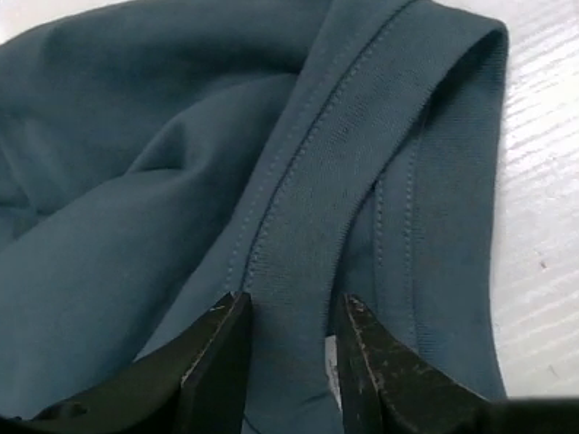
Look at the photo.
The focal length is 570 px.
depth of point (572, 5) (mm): 161
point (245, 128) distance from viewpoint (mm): 168
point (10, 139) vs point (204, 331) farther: point (10, 139)
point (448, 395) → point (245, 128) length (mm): 109
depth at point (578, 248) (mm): 154
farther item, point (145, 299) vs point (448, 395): point (145, 299)
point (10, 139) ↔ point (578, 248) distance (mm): 178
